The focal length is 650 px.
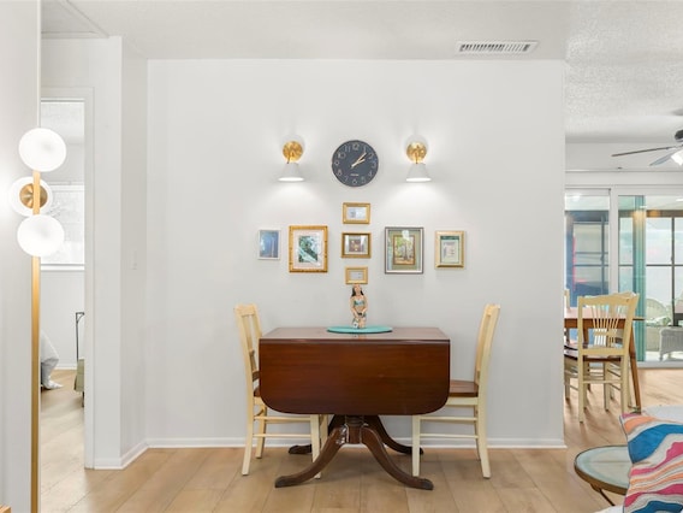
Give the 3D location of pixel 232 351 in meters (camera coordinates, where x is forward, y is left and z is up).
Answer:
(3.74, 0.62, -0.54)

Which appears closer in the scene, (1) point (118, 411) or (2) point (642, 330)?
(1) point (118, 411)

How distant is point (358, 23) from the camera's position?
3.19 m

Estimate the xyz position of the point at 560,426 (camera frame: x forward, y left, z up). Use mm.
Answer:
(3695, -1256, -974)

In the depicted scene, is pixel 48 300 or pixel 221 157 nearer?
pixel 221 157

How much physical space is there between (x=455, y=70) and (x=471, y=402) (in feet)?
6.13

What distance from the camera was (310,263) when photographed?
374cm

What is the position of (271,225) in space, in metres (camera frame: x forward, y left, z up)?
(3.76, 0.40, 0.18)

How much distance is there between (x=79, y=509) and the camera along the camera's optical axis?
110 inches

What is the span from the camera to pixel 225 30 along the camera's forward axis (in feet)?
10.9

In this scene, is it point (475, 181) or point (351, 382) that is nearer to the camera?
point (351, 382)

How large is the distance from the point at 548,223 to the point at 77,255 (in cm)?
467

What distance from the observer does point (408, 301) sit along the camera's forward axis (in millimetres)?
3733

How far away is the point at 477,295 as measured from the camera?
3.72 metres

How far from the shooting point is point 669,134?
607cm

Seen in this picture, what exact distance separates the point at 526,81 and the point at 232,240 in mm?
1919

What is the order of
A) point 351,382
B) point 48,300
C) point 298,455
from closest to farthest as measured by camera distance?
1. point 351,382
2. point 298,455
3. point 48,300

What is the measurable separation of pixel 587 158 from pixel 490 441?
3.75 meters

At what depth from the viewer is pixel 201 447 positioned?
372 centimetres

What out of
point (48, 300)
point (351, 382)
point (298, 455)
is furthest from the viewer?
point (48, 300)

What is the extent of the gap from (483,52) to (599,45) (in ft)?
2.03

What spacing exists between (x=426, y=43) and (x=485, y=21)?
40 cm

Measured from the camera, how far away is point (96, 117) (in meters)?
3.43
